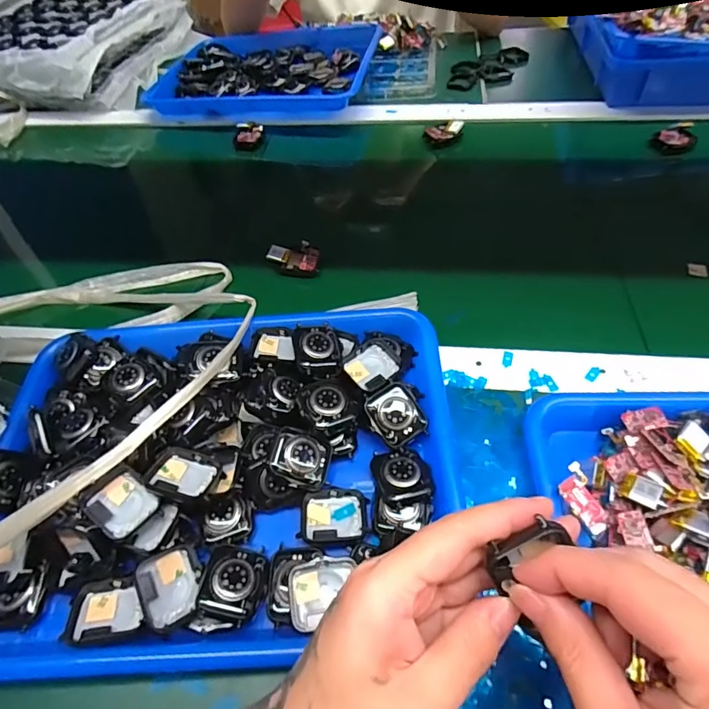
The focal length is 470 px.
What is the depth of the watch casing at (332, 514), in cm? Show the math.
Opposite edges: (300, 517), (366, 517)
Actual size ≈ 4.5 cm
Size in the image = 366 - 300 = 66 px
Depth = focal length · actual size / size in the image = 470 · 4.5 / 66 = 32.0 cm
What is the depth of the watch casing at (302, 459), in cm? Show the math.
Opposite edges: (270, 450), (328, 467)
Actual size ≈ 4.1 cm
Size in the image = √((328 - 270)² + (467 - 450)²) = 60 px
Depth = focal length · actual size / size in the image = 470 · 4.1 / 60 = 32.1 cm
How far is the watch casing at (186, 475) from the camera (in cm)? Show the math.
Opposite edges: (152, 465), (213, 485)
Actual size ≈ 4.3 cm
Size in the image = √((213 - 152)² + (485 - 465)²) = 64 px
Depth = focal length · actual size / size in the image = 470 · 4.3 / 64 = 31.6 cm
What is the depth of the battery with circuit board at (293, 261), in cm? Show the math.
Opposite edges: (265, 257), (320, 257)
Actual size ≈ 5.6 cm
Size in the image = 320 - 265 = 55 px
Depth = focal length · actual size / size in the image = 470 · 5.6 / 55 = 47.9 cm
